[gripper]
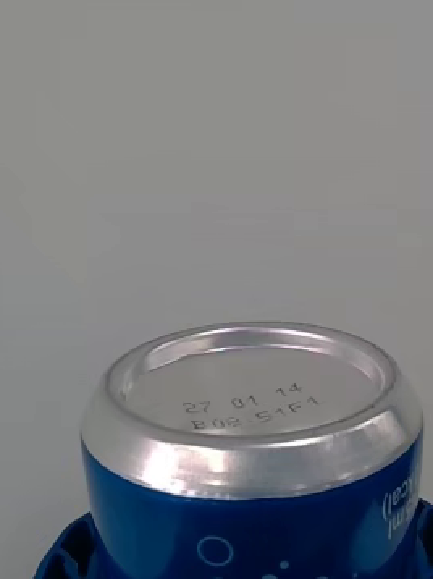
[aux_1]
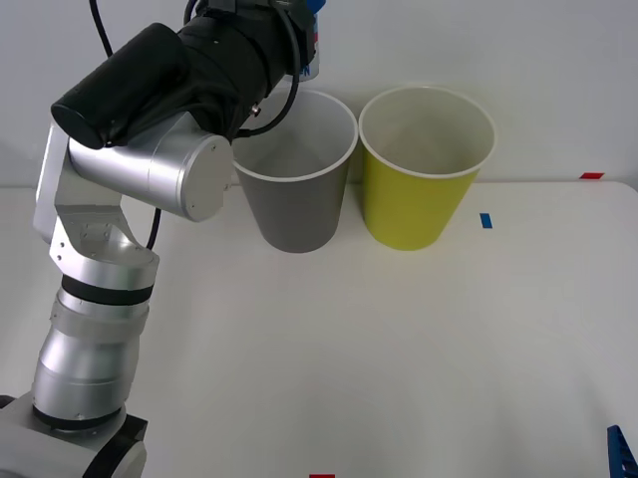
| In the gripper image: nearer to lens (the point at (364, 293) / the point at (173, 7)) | point at (173, 7) |
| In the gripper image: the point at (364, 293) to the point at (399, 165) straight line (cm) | 5.5 |
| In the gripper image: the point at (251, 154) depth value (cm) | 24.4 |
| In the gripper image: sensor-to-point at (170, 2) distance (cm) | 22.9 |
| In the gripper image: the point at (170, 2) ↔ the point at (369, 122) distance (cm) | 8.8 |
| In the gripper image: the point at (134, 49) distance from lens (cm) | 23.0 |
